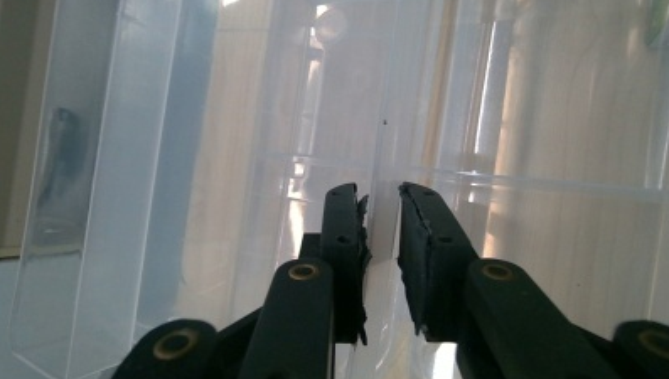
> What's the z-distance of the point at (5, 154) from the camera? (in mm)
1009 mm
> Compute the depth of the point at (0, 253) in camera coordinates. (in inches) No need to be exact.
40 in
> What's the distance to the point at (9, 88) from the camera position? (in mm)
1001 mm
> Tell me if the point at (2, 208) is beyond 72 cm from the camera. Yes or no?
yes
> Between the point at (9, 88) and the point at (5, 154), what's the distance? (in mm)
177 mm
